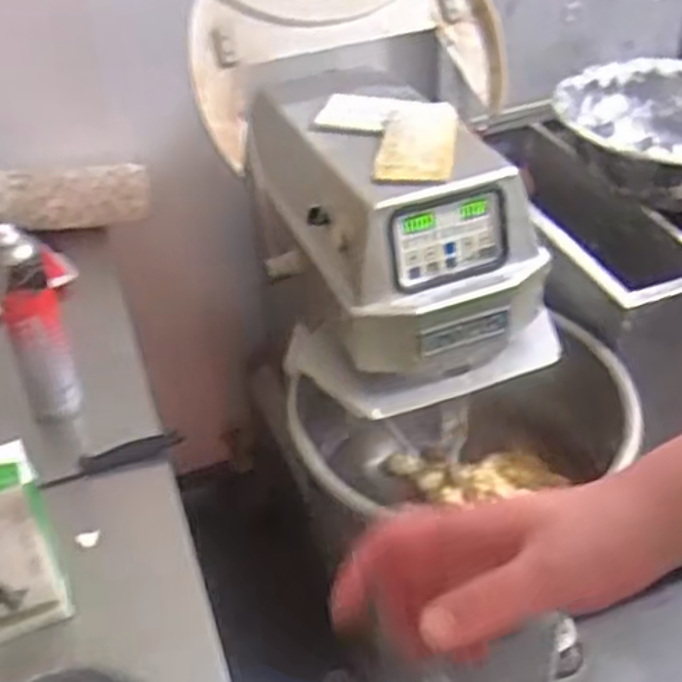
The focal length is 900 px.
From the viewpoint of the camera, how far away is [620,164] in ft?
4.982

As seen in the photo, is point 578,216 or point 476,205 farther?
point 578,216

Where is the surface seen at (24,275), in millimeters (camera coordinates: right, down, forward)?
(-361, -76, 1028)

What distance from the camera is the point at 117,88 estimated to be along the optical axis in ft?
5.802

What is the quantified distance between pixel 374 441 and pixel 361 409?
0.393 m

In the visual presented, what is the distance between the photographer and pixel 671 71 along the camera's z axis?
1713 mm

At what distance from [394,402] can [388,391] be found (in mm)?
17

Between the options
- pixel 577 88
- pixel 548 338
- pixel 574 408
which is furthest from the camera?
pixel 577 88

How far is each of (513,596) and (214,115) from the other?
3.334 feet

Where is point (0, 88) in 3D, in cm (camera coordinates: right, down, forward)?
(-60.2, -44.8, 157.4)

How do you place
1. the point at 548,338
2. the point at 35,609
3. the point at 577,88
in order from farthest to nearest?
the point at 577,88 → the point at 548,338 → the point at 35,609

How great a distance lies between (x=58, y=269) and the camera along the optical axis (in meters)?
1.394

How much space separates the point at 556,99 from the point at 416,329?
733 mm

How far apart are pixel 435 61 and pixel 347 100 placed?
364mm

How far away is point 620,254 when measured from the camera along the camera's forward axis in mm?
1585

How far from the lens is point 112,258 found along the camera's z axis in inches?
62.28

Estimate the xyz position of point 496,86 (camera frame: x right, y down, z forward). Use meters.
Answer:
(0.261, -0.425, 1.475)

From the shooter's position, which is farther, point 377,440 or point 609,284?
point 377,440

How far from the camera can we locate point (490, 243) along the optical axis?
120.0cm

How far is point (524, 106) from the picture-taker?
183.8 cm

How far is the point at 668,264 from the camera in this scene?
5.277ft

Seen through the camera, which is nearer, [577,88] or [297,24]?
[297,24]

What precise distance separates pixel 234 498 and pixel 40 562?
3.206 ft
